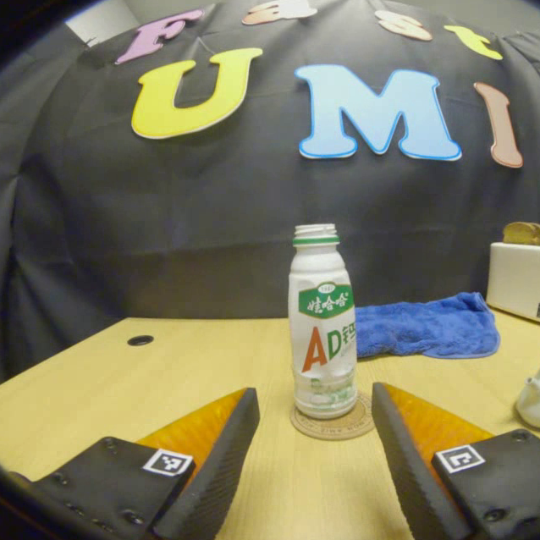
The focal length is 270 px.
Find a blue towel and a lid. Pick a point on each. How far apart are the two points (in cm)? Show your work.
Blue towel: at (444, 328), depth ≈ 38.4 cm
Lid: at (312, 233), depth ≈ 21.2 cm
Difference in the image plane ≈ 26.1 cm
Depth difference = 38.4 − 21.2 = 17.2 cm
Straight-line distance = √(difference in the image plane² + depth difference²) = √(26.1² + 17.2²) = 31.3 cm
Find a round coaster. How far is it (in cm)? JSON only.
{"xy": [354, 423], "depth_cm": 21.6}
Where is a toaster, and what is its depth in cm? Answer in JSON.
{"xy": [534, 271], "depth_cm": 38.1}
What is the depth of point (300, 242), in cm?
21.3
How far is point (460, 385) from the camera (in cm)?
25.1
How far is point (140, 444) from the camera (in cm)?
6.2
